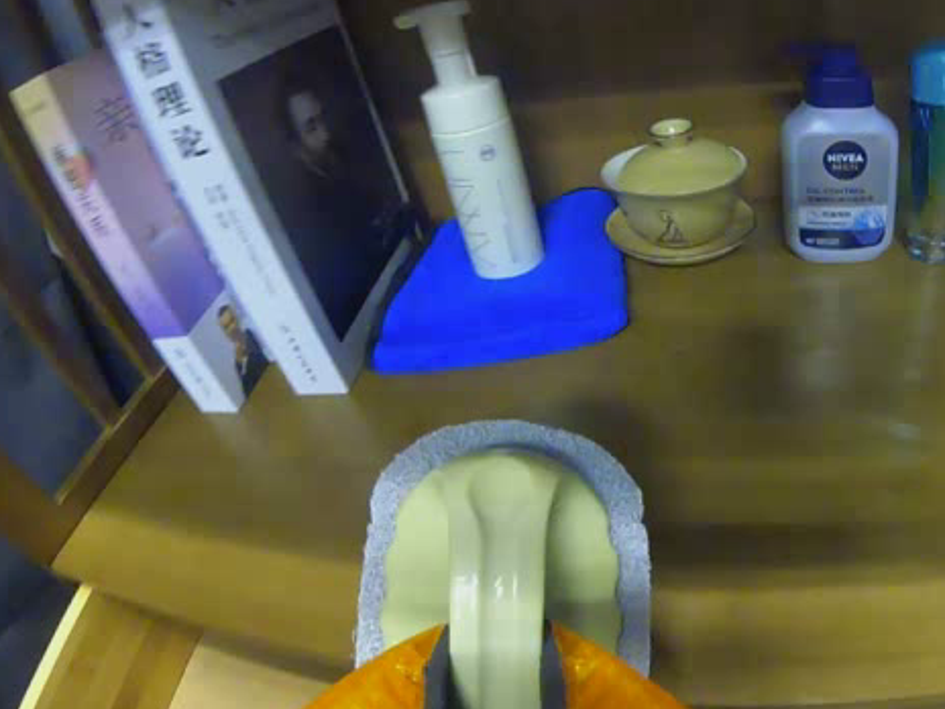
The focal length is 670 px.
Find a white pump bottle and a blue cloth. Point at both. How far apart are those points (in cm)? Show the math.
White pump bottle: pixel (465, 100), depth: about 32.0 cm
Blue cloth: pixel (465, 318), depth: about 35.0 cm
Difference in the image plane: about 12.9 cm
Depth difference = 35.0 - 32.0 = 3.0 cm
Distance = sqrt(difference in the image plane^2 + depth difference^2) = sqrt(12.9^2 + 3.0^2) = 13.2 cm
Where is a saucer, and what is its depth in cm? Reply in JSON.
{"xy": [636, 247], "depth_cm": 37.8}
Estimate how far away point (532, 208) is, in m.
0.37
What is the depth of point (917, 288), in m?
0.32
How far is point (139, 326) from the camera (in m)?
0.37
